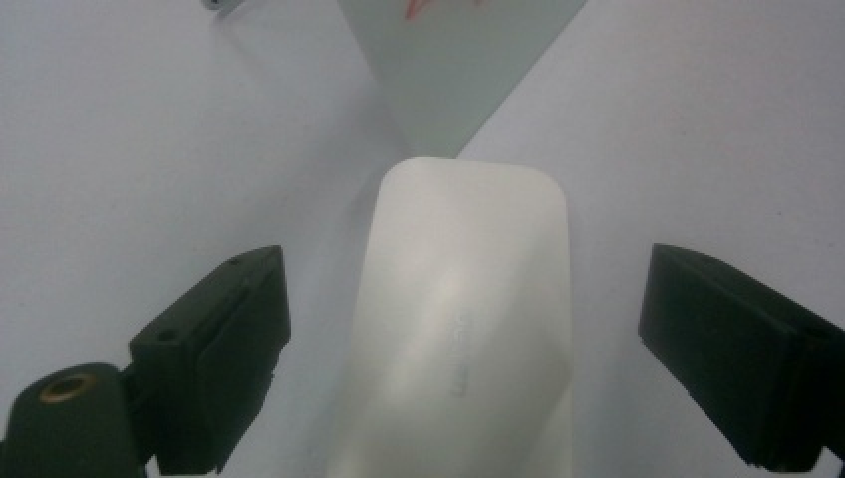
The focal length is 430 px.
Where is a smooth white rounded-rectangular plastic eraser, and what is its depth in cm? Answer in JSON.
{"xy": [455, 405], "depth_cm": 11.4}
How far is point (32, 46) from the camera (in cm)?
20.6
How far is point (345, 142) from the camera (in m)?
0.183
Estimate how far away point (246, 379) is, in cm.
7.4
